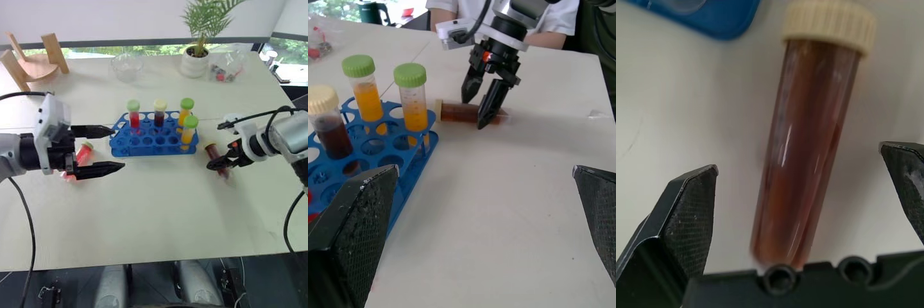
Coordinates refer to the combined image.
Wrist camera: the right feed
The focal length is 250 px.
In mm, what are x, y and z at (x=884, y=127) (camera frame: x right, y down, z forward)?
(47, -11, 102)

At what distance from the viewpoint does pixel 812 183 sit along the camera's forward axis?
3.81 inches

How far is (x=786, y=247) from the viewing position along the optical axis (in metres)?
0.101

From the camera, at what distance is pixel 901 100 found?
100mm

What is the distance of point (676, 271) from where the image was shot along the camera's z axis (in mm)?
65

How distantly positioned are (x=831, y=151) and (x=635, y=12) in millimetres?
112

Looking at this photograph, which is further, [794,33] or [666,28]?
[666,28]

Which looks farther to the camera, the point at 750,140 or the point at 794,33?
the point at 750,140

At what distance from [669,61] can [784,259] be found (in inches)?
4.10

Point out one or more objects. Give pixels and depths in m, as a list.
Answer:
- dark red-brown tube (809, 134): 0.092 m

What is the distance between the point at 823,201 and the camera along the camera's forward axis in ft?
0.339

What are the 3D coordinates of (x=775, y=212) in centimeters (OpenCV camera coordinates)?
(0.2, 2.4, 10.2)

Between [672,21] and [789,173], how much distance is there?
8.9cm

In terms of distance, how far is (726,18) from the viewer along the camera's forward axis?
0.360ft

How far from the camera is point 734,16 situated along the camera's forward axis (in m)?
0.109

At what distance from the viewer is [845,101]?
0.091 meters
